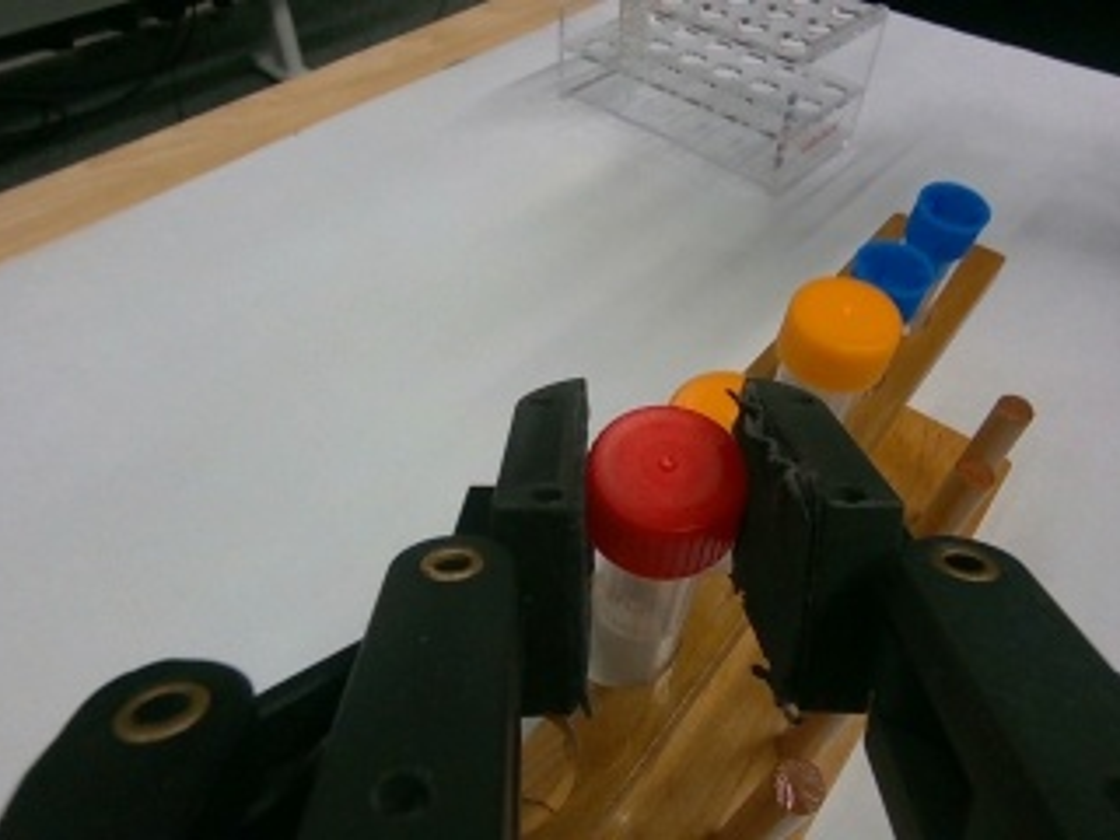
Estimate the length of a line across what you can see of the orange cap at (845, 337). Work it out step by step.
True size ≈ 2.0 cm
Edges: (787, 309), (888, 359)
Size in the image = √((888 - 787)² + (359 - 309)²) = 113 px
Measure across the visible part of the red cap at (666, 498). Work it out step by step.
True size ≈ 1.9 cm
Edges: (666, 407), (666, 579)
Size in the image = 579 - 407 = 172 px
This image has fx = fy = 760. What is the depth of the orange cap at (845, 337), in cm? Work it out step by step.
Depth = focal length × true size / size in the image = 760 × 2.0 / 113 = 13.5 cm
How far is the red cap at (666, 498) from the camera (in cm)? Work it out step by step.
Depth = focal length × true size / size in the image = 760 × 1.9 / 172 = 8.4 cm
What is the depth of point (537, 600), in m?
0.073
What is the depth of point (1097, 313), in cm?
33.7
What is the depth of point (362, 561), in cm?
24.6
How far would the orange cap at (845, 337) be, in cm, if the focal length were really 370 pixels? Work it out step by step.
Depth = focal length × true size / size in the image = 370 × 2.0 / 113 = 6.5 cm
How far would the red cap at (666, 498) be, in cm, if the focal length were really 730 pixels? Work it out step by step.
Depth = focal length × true size / size in the image = 730 × 1.9 / 172 = 8.1 cm
